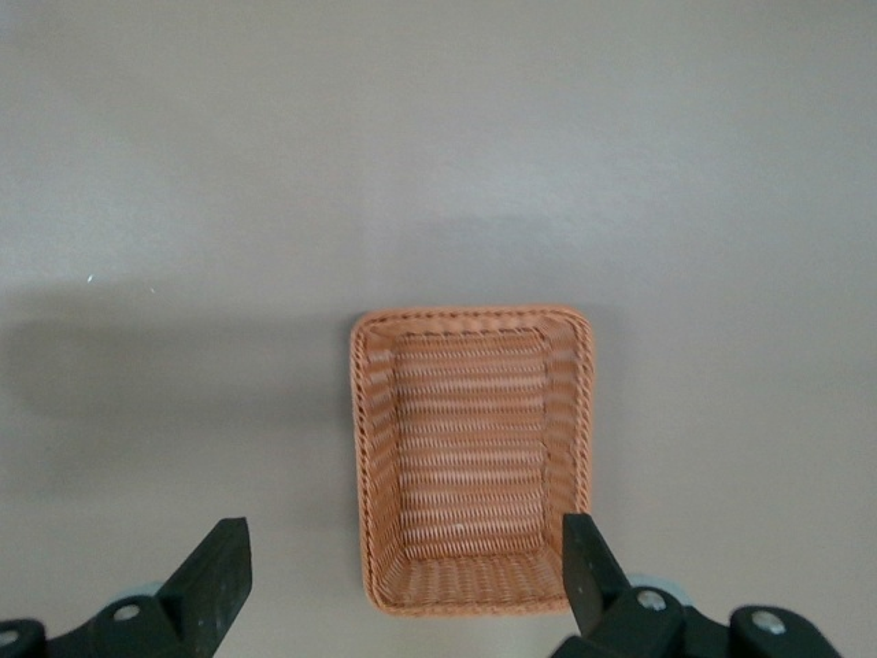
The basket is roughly 24 cm across.
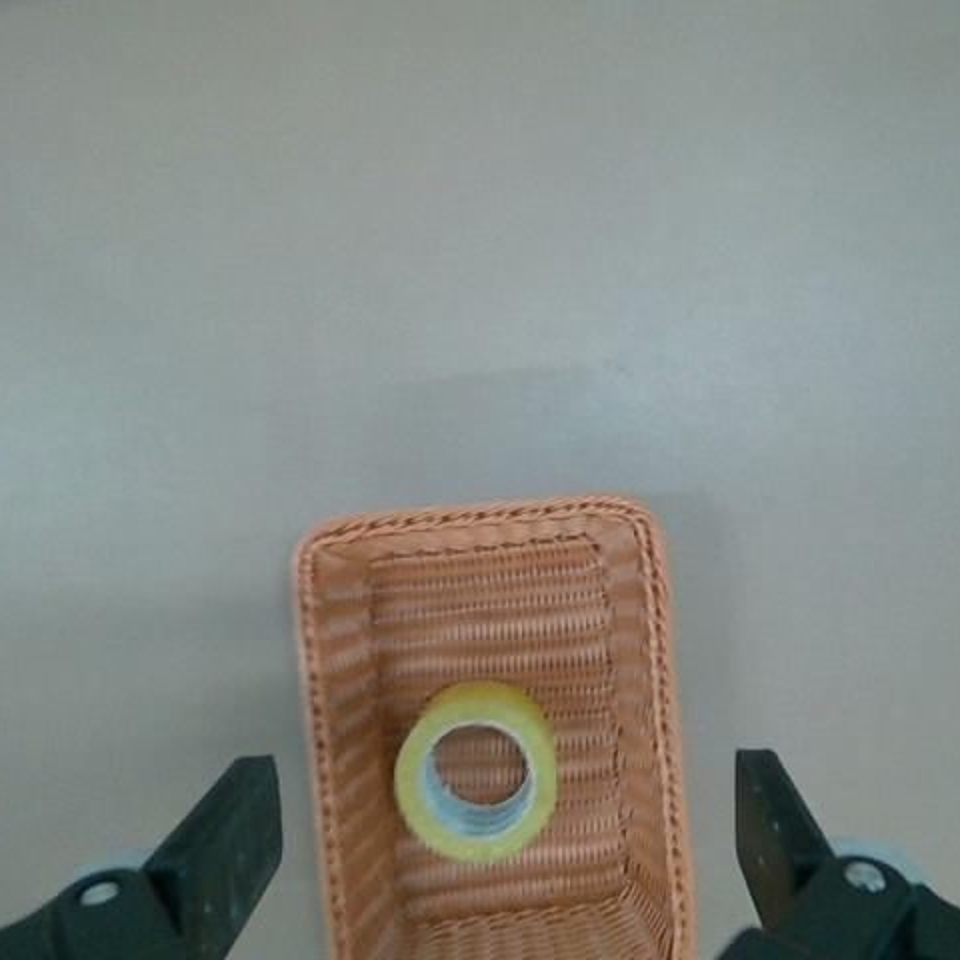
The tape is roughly 11 cm across.
